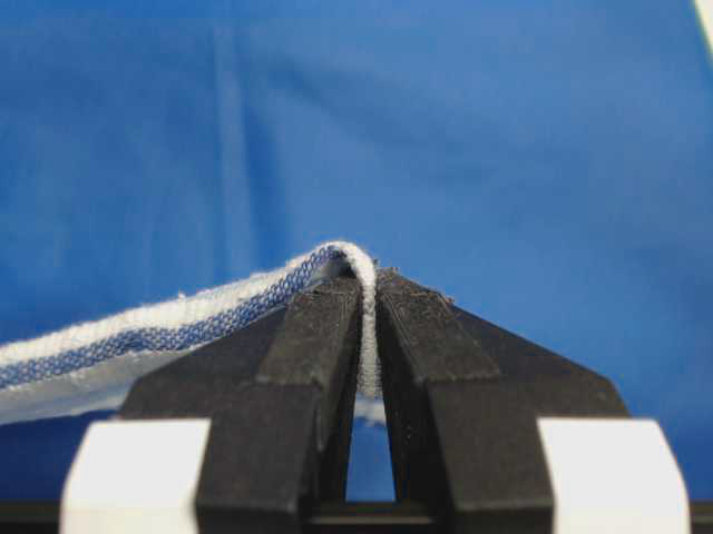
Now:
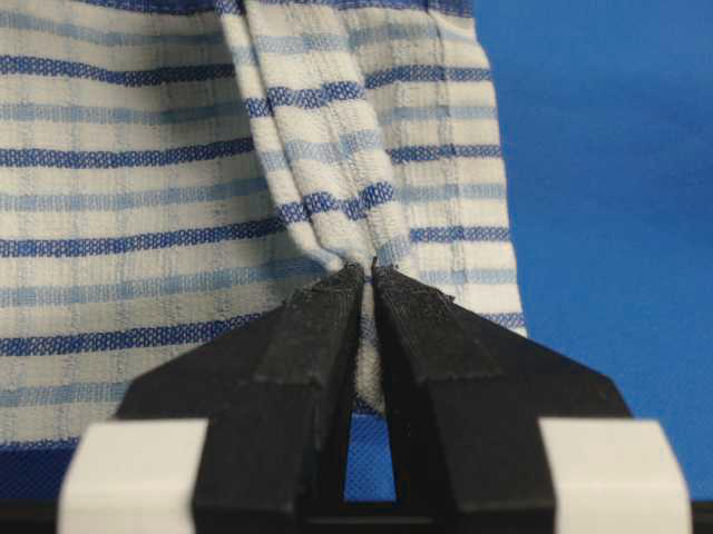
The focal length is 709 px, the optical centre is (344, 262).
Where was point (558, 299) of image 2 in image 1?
out of view
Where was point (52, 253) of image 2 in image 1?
out of view
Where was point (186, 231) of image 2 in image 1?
out of view
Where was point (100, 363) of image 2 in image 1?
out of view
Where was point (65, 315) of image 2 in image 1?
out of view
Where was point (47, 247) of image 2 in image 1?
out of view
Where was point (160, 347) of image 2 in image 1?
out of view
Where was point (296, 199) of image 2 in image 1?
out of view
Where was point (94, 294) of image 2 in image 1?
out of view
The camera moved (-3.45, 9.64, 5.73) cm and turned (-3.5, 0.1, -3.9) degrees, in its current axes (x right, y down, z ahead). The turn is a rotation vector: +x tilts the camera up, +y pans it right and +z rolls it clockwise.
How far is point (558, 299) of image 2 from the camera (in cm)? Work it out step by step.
Match in image 1: out of view, so can't triangulate
Depth ≈ 22.7 cm
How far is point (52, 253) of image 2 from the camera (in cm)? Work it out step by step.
Match in image 1: out of view, so can't triangulate
Depth ≈ 19.9 cm
